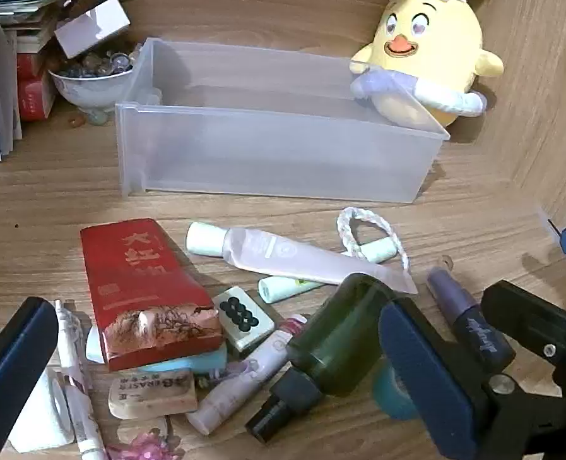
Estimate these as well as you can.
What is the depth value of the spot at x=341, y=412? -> 18.8 cm
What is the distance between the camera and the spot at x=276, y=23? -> 43.9 cm
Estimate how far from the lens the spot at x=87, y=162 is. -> 30.1 cm
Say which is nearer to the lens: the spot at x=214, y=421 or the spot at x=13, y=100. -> the spot at x=214, y=421
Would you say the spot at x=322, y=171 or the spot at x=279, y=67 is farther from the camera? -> the spot at x=279, y=67
